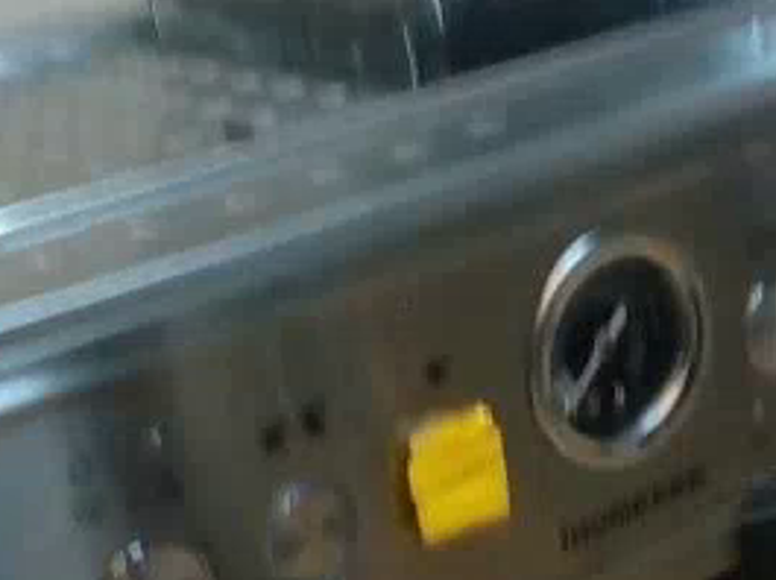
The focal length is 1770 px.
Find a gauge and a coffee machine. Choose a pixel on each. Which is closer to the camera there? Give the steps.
Gauge: at (622, 303), depth ~ 34.0 cm
Coffee machine: at (174, 420), depth ~ 27.9 cm
Comparison: 27.9 < 34.0
Closer to the camera: coffee machine
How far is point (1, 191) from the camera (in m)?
0.34
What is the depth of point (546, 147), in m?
0.32
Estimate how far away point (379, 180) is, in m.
0.30
